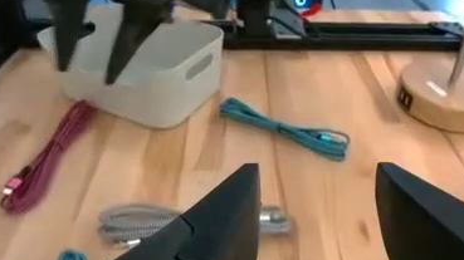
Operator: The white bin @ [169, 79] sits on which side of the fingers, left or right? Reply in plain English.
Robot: Looks like left.
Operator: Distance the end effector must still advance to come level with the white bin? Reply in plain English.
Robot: That'd be 0.331 m.
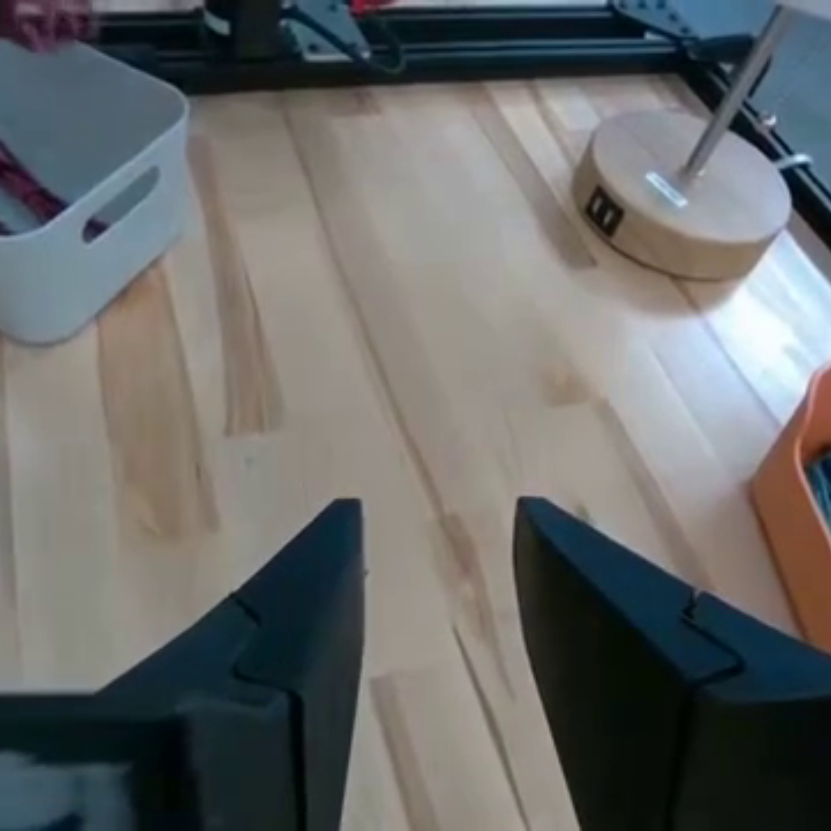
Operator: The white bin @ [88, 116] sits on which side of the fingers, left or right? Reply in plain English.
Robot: Looks like left.
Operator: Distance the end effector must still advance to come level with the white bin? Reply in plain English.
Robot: That'd be 0.358 m.
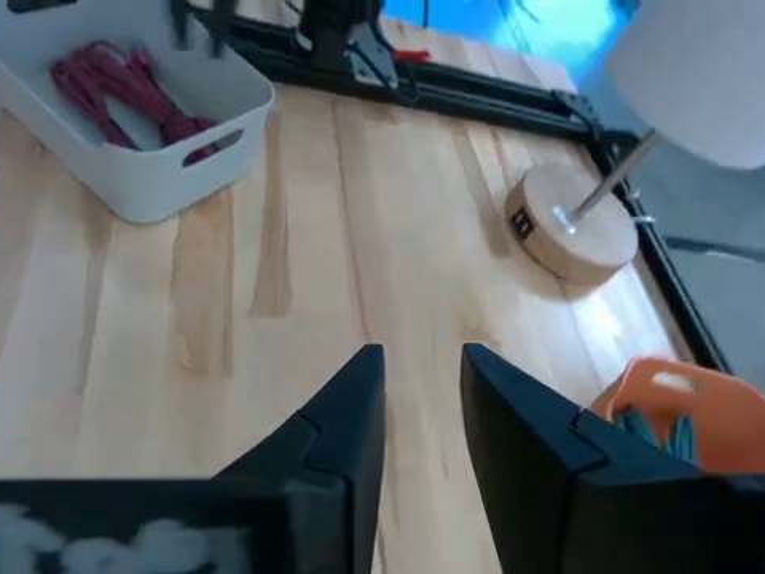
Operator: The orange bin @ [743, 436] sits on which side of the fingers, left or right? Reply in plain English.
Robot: Looks like right.
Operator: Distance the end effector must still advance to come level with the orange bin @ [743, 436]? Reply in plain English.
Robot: That'd be 0.245 m.
